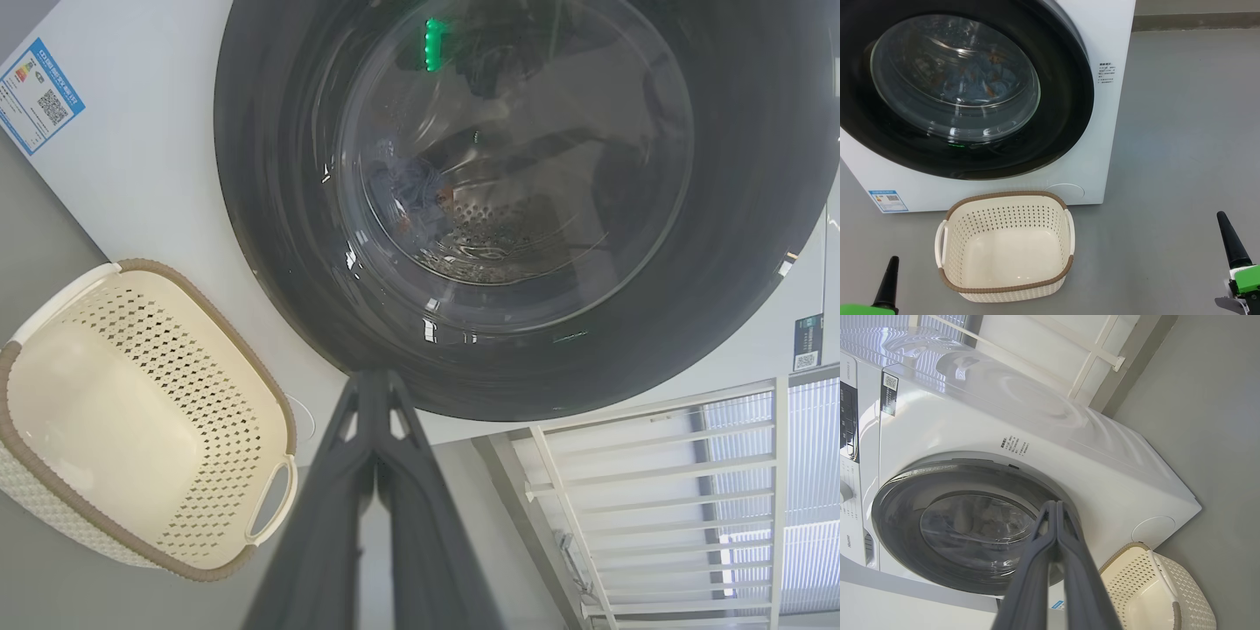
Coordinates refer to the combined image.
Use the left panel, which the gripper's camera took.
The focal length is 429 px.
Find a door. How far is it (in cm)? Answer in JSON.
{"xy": [282, 220], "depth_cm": 39.7}
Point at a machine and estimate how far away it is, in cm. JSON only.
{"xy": [150, 156], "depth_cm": 42.8}
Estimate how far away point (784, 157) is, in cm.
28.7
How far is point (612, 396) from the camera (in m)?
0.407
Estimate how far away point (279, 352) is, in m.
0.528
